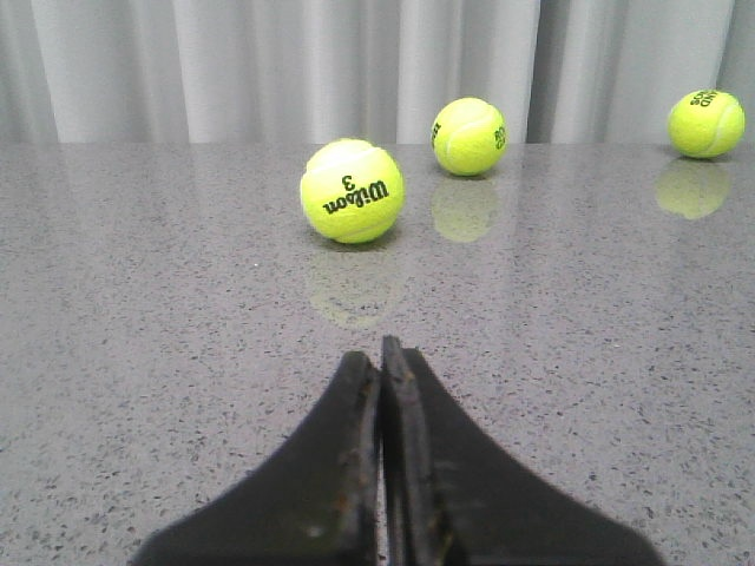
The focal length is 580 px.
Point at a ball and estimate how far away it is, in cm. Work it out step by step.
Position in the image: (352, 182)
Edges: (306, 170), (398, 213)
Size in pixels = √((398 − 306)² + (213 − 170)²) = 102 px
Actual size ≈ 6.3 cm
Depth = focal length × actual size / size in pixels = 580 × 6.3 / 102 = 35.8 cm
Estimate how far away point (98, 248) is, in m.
0.379
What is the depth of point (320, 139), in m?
0.635
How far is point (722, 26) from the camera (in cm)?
58.7
